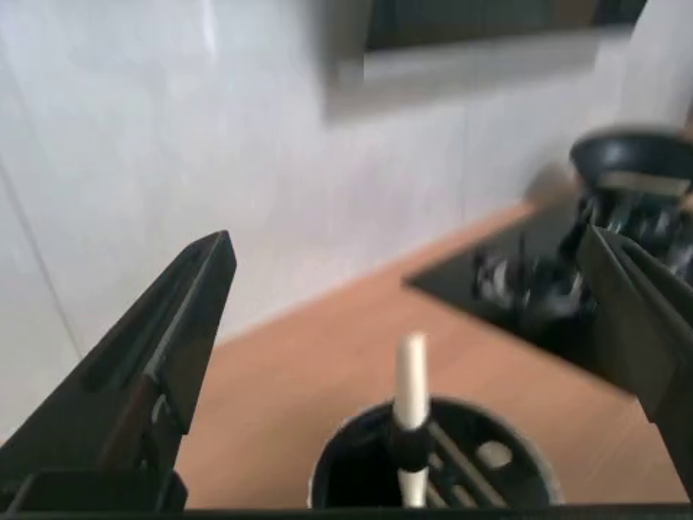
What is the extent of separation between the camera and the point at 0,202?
1.753 ft

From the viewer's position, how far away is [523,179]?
1049 millimetres

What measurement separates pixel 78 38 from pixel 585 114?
1105 mm

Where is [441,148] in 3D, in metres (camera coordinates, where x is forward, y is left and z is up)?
(0.904, -0.184, 0.218)

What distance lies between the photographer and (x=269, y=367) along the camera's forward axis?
2.260 feet

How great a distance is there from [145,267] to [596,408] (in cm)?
63.8

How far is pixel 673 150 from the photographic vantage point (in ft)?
2.86

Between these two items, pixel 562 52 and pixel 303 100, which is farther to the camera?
pixel 562 52

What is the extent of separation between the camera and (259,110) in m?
0.69

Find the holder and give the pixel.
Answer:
[491, 455]

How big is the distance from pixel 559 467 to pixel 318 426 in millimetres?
286

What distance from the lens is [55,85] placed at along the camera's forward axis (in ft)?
1.74

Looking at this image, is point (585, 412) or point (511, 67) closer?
point (585, 412)

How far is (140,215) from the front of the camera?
2.083ft

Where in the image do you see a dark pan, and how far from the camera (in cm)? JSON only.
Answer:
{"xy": [643, 159], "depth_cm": 89.7}

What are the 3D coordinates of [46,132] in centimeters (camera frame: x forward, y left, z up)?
(54.0, 33.6, 14.3)

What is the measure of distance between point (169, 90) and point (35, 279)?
11.23 inches

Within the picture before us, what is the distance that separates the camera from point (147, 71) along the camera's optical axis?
0.58 m
